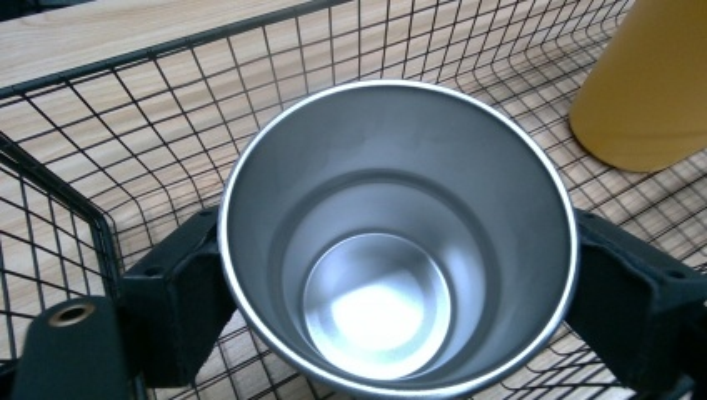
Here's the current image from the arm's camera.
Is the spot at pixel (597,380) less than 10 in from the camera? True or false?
true
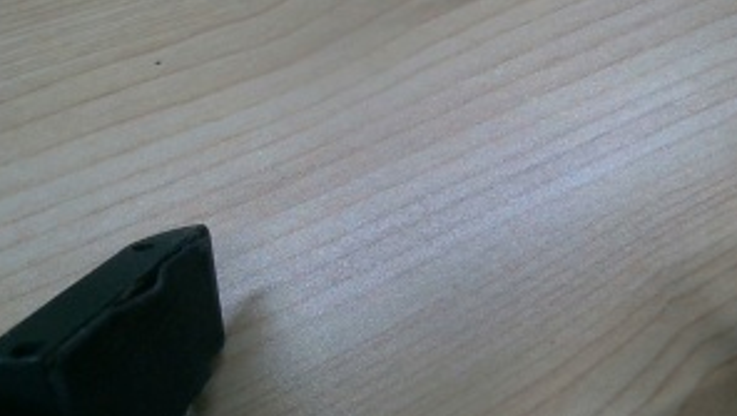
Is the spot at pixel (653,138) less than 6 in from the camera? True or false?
true
